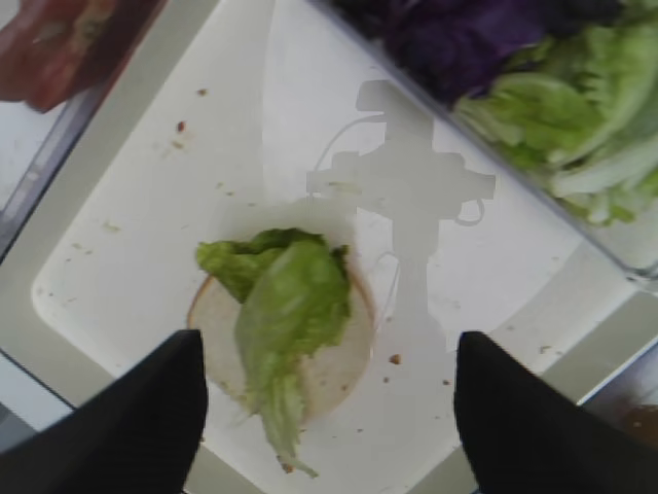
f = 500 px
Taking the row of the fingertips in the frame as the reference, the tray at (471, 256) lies above it.
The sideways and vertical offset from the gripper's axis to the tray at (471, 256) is 6.8 cm right and 2.5 cm down.
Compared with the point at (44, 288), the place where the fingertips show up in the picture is lower.
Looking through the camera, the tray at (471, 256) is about 24.0 cm away.
